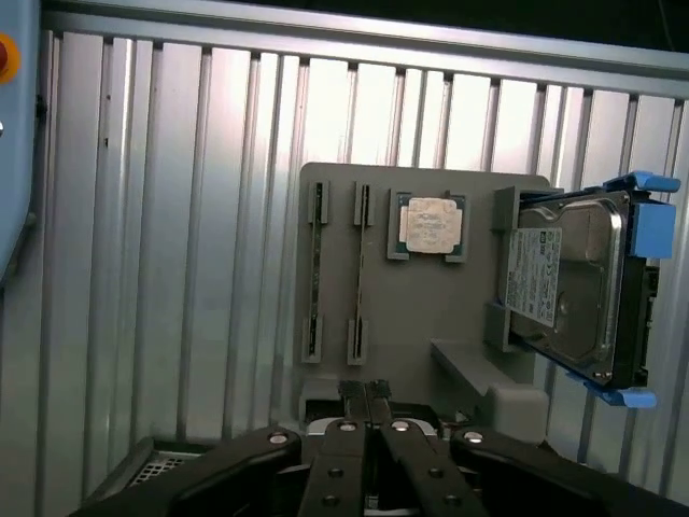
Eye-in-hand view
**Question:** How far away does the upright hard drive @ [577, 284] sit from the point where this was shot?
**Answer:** Roughly 23.7 cm from the viewpoint.

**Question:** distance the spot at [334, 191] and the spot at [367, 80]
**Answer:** Estimated: 9.6 cm.

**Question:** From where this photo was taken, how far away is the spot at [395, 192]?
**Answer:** About 33.7 cm.

